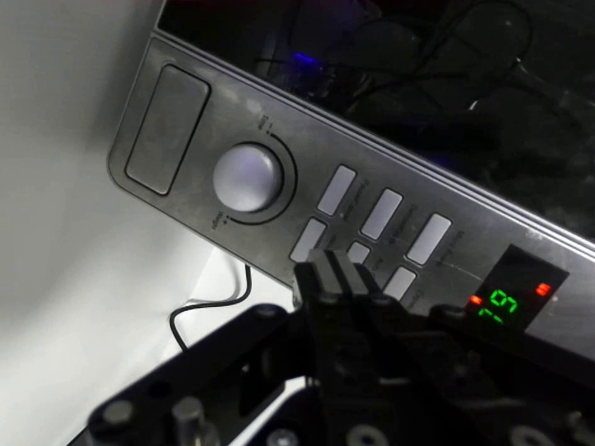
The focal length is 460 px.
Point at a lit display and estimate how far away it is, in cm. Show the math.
Pixel: (517, 289)
Endpoints: (490, 272), (541, 309)
Size in the image = sqrt((541 - 490)**2 + (309 - 272)**2) = 63 px
Real size ~ 2.4 cm
Depth = focal length * real size / size in the image = 460 * 2.4 / 63 = 17.5 cm
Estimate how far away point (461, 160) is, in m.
0.186
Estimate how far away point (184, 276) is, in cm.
60.8
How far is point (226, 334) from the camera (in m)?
0.111
